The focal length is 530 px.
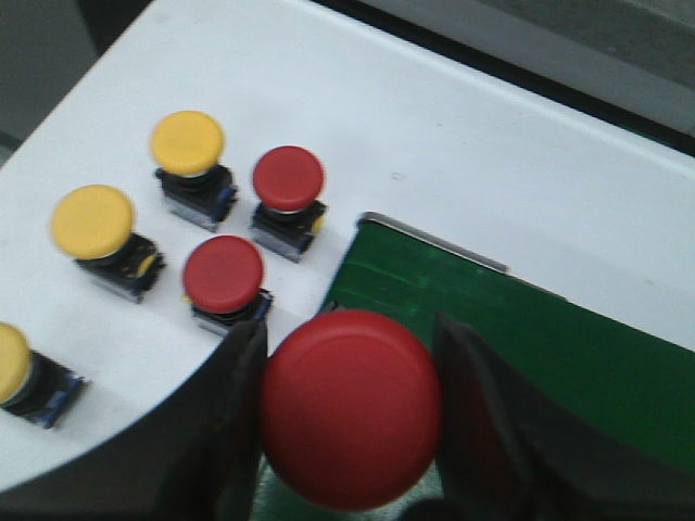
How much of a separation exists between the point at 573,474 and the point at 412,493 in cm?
18.1

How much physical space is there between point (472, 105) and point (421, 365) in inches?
12.78

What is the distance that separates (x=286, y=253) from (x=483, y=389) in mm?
240

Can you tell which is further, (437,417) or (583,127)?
(583,127)

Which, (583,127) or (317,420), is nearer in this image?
(317,420)

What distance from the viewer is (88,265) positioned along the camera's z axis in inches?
10.90

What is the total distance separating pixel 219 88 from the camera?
1.244ft

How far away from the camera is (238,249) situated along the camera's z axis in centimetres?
25.1

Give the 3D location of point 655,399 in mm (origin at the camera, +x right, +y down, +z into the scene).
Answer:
(141, 75, 248)

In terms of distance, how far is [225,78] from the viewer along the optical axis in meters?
0.384

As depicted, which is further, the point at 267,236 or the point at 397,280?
the point at 267,236

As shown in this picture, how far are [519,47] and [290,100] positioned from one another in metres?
0.171

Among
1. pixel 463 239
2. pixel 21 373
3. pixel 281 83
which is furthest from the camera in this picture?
pixel 281 83

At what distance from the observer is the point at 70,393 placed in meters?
0.271

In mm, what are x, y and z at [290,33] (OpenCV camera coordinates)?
(-44, -156, 409)

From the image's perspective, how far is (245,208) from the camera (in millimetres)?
341

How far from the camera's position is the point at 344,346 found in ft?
0.349

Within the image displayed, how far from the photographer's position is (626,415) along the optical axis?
244 millimetres

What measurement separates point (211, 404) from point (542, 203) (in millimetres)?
327

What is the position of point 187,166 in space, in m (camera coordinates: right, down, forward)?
(-0.081, -0.035, 0.269)

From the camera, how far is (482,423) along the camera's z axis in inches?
3.48

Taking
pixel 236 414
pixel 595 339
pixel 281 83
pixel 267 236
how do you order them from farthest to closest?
pixel 281 83
pixel 267 236
pixel 595 339
pixel 236 414

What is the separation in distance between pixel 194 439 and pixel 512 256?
0.996 ft
